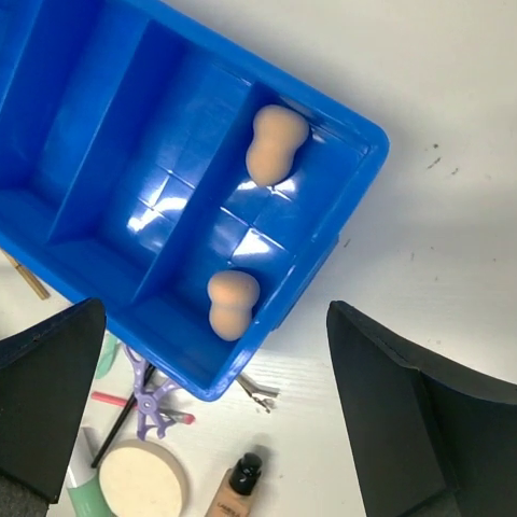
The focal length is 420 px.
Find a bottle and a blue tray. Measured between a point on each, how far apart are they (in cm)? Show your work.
Bottle: pixel (234, 500), depth ≈ 34.6 cm
Blue tray: pixel (81, 128), depth ≈ 36.1 cm
Gap across the image ≈ 33.7 cm
Depth gap = 36.1 − 34.6 = 1.5 cm
Straight-line distance = √(gap across the image² + depth gap²) = √(33.7² + 1.5²) = 33.7 cm
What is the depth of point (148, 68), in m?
0.30
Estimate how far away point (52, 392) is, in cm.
10.7
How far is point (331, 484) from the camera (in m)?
0.35
